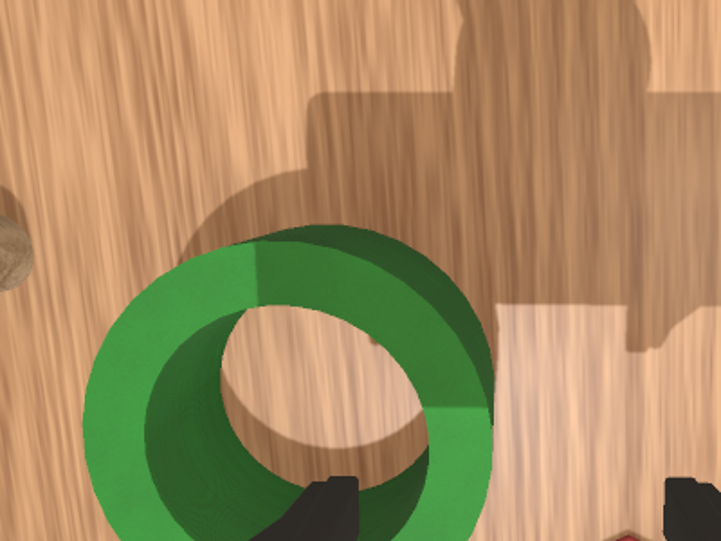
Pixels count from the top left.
(1) If I'm looking through this camera, how far away is the spot at pixel column 653, row 161?
Solution: 19.2 cm
(2) What's the camera depth reading for the spot at pixel column 8, row 540?
Solution: 26.2 cm
(3) Could you estimate how far the spot at pixel column 606, row 504 is from the camera?
Solution: 21.3 cm
(4) How long would a straight line from the spot at pixel column 368, row 226 to the spot at pixel column 496, row 348 be?
Solution: 5.8 cm
